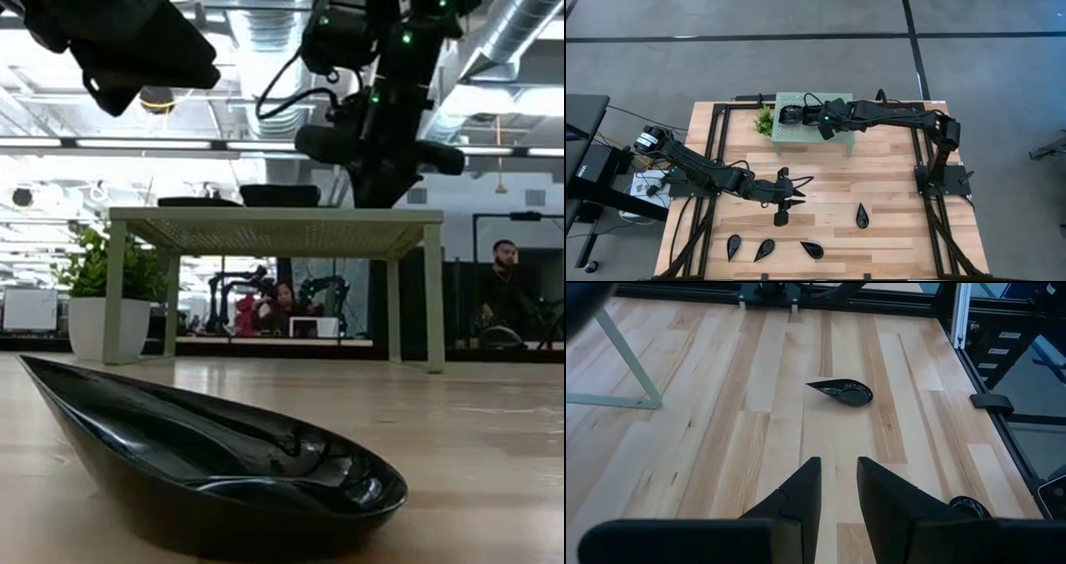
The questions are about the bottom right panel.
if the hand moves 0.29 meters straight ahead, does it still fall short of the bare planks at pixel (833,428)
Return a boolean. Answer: False
